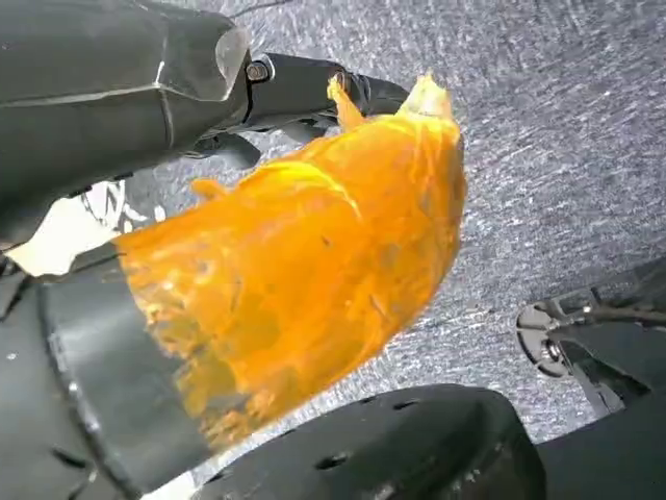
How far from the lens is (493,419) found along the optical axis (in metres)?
0.105

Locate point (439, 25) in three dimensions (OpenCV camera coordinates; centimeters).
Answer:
(14.0, -29.6, 59.0)

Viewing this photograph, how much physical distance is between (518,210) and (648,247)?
0.140m

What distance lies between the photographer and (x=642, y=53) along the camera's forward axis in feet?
1.520

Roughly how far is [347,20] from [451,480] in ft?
2.324

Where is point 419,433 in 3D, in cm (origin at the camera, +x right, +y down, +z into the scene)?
(2.0, 4.2, 10.1)

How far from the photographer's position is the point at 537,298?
56.3 centimetres

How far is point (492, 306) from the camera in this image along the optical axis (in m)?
0.601

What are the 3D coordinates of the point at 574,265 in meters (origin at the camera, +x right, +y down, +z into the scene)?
(0.284, 0.018, 0.531)

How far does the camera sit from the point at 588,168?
50.8 cm

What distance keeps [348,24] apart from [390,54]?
0.309ft

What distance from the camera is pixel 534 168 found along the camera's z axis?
54.4 cm

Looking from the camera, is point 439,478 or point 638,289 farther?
point 638,289

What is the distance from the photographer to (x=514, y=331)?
0.587m

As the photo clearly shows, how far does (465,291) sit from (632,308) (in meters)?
0.194

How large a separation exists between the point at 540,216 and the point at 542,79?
159 mm

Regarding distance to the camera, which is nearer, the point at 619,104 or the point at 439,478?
the point at 439,478

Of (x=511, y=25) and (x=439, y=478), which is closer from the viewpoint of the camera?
(x=439, y=478)

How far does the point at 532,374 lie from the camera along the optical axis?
22.84 inches

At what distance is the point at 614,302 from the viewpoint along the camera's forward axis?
0.499 metres
